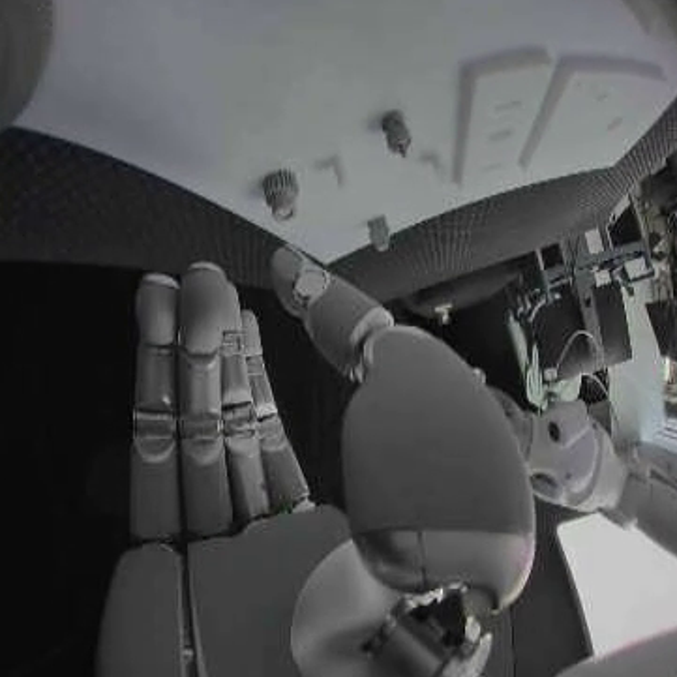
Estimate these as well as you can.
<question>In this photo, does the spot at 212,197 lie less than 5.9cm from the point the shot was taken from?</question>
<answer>Nope</answer>
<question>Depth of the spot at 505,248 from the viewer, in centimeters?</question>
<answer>47.0cm</answer>
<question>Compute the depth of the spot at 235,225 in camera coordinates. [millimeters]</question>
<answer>186mm</answer>
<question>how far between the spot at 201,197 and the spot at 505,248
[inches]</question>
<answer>22.1in</answer>
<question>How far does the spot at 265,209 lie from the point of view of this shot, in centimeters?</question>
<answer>17.5cm</answer>
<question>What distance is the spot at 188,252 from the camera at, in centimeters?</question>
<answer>19.3cm</answer>
